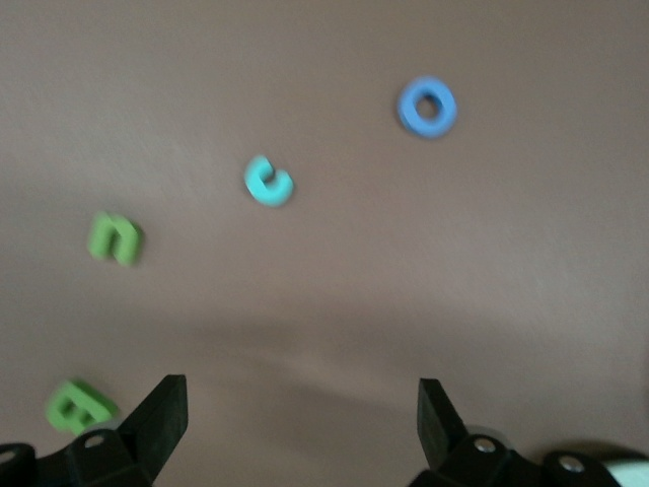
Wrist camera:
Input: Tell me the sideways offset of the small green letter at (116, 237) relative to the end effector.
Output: It's 11.0cm left.
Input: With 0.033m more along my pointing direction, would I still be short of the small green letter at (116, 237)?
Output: yes
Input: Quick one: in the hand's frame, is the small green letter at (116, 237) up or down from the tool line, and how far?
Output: Shift 6.3cm up.
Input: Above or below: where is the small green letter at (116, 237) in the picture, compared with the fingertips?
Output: The small green letter at (116, 237) appears above the fingertips in the picture.
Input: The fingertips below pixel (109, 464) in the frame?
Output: No.
